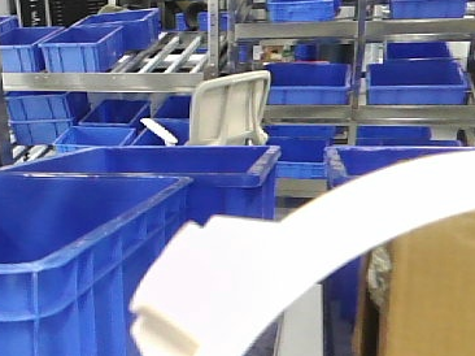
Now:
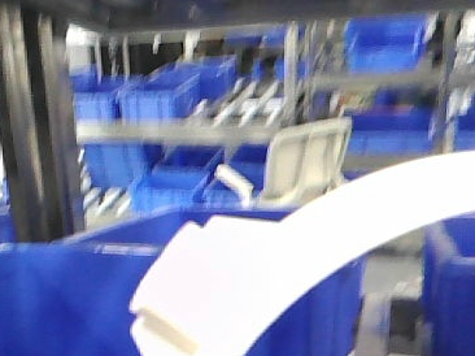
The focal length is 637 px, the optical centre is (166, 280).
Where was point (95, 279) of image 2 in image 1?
[25, 204]
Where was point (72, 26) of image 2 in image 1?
out of view
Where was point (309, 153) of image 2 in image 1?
[231, 105]
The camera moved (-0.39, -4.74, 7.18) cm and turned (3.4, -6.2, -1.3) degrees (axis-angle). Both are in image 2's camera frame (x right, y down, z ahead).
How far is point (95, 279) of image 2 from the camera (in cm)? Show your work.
Same point in image 1: (25, 204)
Lens distortion: small
Corrected for the turn = (25, 204) rotated by (-3.4, 6.2, 1.3) degrees = (98, 241)
Parallax in y = 241 - 279 = -38 px
Pixels from centre = 241 - 280 = -39 px
Depth = (focal length * move down - pixels from centre * move ahead) / parallax = (637 * (-4.74) - (-39) * 7.18) / (-38) = (-3019.38 - (-280.02)) / (-38) = -2739.36 / (-38) = 72.1 cm
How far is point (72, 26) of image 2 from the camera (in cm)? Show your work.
Same point in image 1: out of view, so can't triangulate
Depth ≈ 97.2 cm
